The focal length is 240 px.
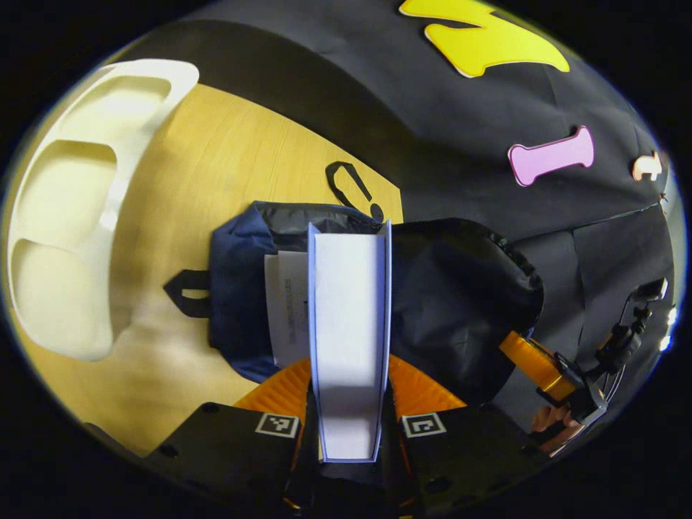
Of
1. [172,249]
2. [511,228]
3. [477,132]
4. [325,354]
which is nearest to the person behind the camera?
[325,354]

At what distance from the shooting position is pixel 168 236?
0.23 m

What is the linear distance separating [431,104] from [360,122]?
15.3 centimetres

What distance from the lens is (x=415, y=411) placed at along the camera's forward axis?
0.245 ft

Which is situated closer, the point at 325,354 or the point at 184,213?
the point at 325,354

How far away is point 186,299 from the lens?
0.24 metres

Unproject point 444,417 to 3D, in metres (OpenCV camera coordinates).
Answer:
(0.037, 0.069, 0.061)

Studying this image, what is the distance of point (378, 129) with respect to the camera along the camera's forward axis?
404mm

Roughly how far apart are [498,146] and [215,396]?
72.6 cm

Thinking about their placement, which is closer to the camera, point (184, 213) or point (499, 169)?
point (184, 213)

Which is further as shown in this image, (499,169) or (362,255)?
(499,169)

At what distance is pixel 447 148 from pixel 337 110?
253mm

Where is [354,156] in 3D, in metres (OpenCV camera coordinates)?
(0.019, -0.300, 0.528)

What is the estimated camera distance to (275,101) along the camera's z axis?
33.1cm

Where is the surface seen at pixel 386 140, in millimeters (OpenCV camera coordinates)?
(86, -300, 440)

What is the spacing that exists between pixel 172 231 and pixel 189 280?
7.7 centimetres

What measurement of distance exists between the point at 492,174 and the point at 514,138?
156 mm

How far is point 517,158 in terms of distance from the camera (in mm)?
357

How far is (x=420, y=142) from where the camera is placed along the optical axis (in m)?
0.42

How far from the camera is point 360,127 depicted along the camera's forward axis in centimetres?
40.7

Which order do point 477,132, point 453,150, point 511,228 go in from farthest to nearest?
point 511,228 → point 453,150 → point 477,132

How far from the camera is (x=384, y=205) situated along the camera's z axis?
59.9 centimetres

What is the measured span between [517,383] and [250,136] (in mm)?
1051
